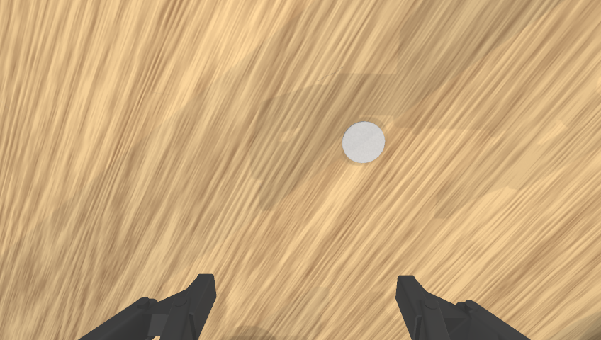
Operator: Say the depth of the surface at (x=203, y=99). (in inches) Roughly is fine.
Robot: 5
Operator: Where along the depth axis is the coin at (x=363, y=142), counting from the camera? (in inches) Roughly is fine.
Robot: 5
Operator: What's the z-distance of the surface at (x=40, y=321) from the camera? (in inches) Roughly is fine.
Robot: 7
Operator: How far apart, point to point, are the coin at (x=363, y=142) and the surface at (x=40, y=321)? (in inches) Roughly is fine.
Robot: 9
